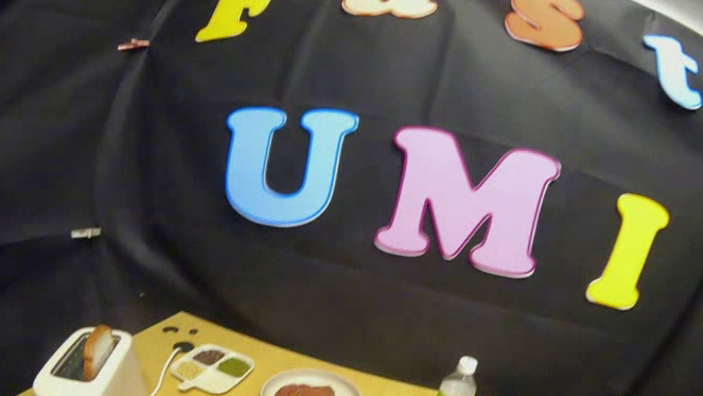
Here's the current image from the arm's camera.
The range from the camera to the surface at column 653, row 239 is 23 inches.
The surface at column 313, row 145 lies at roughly 31 inches from the camera.
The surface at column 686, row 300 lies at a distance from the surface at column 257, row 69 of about 51 inches.
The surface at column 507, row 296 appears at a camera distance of 26 inches.
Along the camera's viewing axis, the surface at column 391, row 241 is 29 inches out.
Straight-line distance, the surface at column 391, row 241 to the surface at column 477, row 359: 15 inches.
